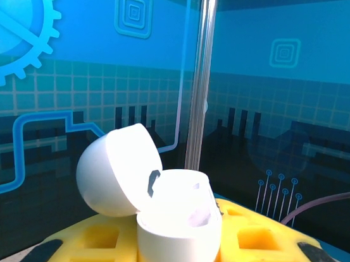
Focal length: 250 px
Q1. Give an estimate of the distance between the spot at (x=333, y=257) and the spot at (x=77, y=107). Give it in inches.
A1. Approx. 27.8 inches.

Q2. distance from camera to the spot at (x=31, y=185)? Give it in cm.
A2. Approx. 51.7 centimetres.

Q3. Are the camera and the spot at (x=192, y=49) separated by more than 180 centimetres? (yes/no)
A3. No.

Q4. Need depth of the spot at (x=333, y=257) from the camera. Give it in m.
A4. Approx. 0.600 metres.

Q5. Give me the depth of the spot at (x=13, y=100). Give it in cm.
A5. Approx. 45.8 centimetres.

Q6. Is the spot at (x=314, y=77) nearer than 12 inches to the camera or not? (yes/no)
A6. No.

